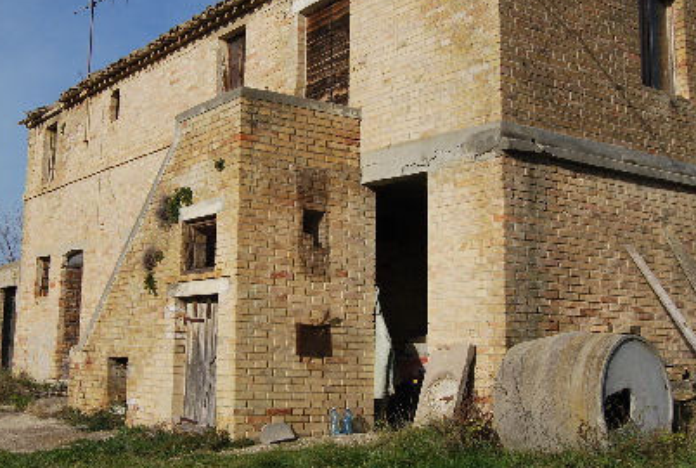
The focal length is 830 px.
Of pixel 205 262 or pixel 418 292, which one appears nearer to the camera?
pixel 205 262

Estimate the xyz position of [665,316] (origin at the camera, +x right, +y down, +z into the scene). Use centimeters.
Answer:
(368, 95, 992)

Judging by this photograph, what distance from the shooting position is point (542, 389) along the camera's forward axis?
24.1 ft

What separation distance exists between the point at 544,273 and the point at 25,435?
273 inches

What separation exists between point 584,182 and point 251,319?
13.1 feet

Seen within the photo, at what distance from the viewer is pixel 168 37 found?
46.9 feet

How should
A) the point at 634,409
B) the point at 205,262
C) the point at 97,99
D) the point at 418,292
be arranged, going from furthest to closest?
1. the point at 97,99
2. the point at 418,292
3. the point at 205,262
4. the point at 634,409

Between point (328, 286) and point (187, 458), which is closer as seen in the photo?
point (187, 458)

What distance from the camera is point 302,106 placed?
33.1ft

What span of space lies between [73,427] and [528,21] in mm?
7832

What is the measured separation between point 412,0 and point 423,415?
15.8 feet

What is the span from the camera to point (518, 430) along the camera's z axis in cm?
741

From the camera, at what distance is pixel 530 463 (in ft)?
22.7

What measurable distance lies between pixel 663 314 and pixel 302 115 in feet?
15.9

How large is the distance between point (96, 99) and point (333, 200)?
8916 millimetres

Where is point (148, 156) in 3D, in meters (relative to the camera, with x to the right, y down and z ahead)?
(-3.61, -1.39, 14.86)

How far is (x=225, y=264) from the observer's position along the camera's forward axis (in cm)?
945

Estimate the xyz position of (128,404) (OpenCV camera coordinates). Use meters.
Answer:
(-2.90, 2.26, 10.97)

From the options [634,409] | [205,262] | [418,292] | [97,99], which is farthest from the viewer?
[97,99]

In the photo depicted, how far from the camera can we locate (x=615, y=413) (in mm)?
7779

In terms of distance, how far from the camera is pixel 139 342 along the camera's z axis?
1097 cm

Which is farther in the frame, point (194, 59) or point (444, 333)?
point (194, 59)

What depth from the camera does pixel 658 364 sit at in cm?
781
